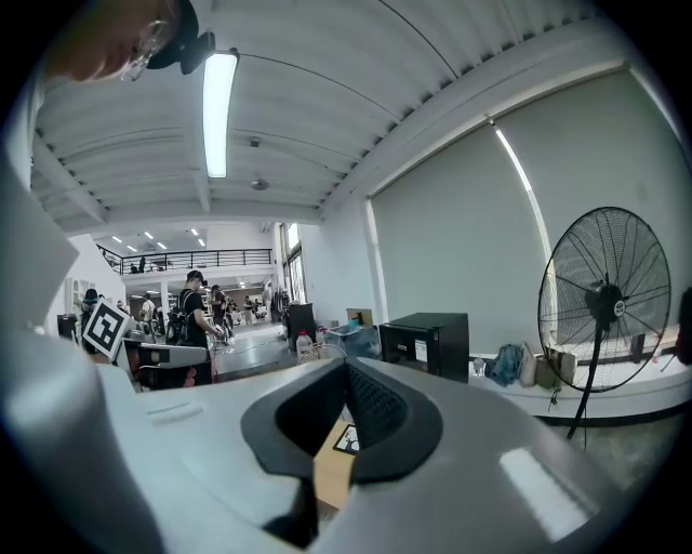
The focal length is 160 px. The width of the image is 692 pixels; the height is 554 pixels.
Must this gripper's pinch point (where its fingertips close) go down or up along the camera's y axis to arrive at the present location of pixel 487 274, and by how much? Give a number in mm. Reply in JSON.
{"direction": "up", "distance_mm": 86}

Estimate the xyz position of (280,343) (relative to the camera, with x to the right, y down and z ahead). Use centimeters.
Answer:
(-145.0, 150.1, 347.9)

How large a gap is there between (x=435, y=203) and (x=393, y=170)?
0.702 m

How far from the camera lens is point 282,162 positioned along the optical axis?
1718 millimetres

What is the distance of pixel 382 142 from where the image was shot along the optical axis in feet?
5.197

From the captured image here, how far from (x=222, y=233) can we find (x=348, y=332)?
6.944 m

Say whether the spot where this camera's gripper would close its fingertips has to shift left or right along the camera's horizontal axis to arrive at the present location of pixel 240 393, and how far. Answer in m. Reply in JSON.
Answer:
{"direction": "left", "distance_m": 0.039}

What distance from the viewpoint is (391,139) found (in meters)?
1.472

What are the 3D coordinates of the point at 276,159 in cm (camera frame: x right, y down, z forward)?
(-81.2, -142.5, 163.7)

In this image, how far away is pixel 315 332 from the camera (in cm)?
300.7

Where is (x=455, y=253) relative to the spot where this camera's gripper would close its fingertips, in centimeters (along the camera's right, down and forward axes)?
(106.2, -28.3, 125.8)

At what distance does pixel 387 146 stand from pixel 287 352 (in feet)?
11.681

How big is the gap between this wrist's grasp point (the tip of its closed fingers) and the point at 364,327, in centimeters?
200.2

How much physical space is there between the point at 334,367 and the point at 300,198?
9.874 feet

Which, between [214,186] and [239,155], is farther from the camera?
[214,186]

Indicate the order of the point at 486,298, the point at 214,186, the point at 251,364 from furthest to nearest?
the point at 251,364 > the point at 214,186 > the point at 486,298

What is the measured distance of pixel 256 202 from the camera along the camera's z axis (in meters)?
2.407

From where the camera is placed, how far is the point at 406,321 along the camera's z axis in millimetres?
923

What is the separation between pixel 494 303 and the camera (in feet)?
3.603

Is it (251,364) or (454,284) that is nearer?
(454,284)

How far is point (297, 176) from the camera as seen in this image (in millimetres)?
2053

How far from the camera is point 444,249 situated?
4.760ft

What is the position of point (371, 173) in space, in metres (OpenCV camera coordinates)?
(0.357, -1.356, 1.904)

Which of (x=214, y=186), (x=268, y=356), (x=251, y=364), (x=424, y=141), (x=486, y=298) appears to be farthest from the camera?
(x=268, y=356)

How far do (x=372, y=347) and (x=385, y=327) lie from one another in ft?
3.753

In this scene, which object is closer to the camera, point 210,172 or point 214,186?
point 210,172

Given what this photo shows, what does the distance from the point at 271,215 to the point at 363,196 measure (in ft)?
5.087
